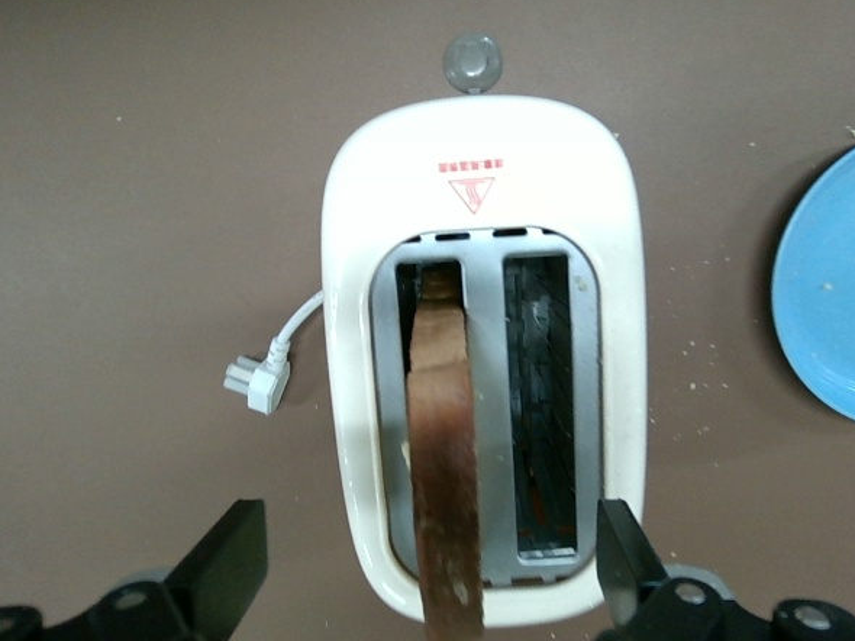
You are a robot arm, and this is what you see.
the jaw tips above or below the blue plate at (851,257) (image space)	below
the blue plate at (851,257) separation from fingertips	343 mm
